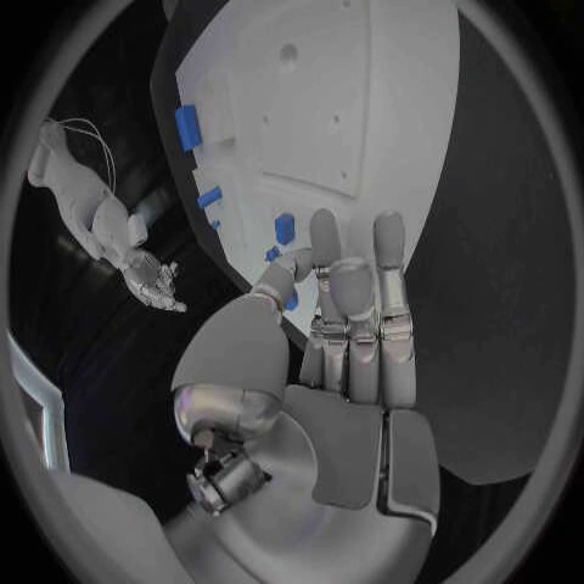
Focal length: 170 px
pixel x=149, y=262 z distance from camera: 26 cm.
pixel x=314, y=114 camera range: 10 cm.
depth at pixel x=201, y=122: 19 cm.
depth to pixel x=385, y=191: 10 cm.
